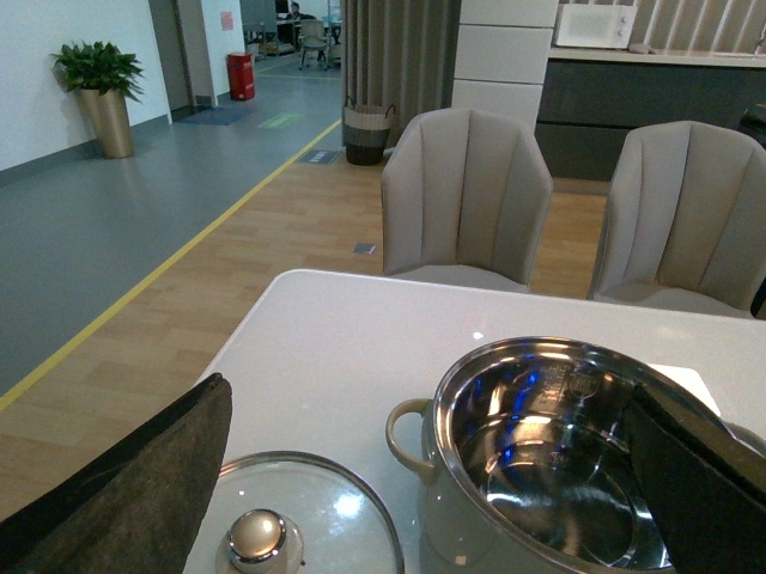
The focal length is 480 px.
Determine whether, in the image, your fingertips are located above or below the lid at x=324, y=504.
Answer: above
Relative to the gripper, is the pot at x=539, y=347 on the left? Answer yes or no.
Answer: no
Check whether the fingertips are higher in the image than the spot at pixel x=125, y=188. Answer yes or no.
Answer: no
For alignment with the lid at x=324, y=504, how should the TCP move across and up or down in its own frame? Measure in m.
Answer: left: 0.065 metres and down: 0.342 metres
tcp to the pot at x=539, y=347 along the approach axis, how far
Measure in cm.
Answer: roughly 29.0 centimetres
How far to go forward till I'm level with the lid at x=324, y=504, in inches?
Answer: roughly 8.8 inches
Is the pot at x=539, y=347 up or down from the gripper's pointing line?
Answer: down
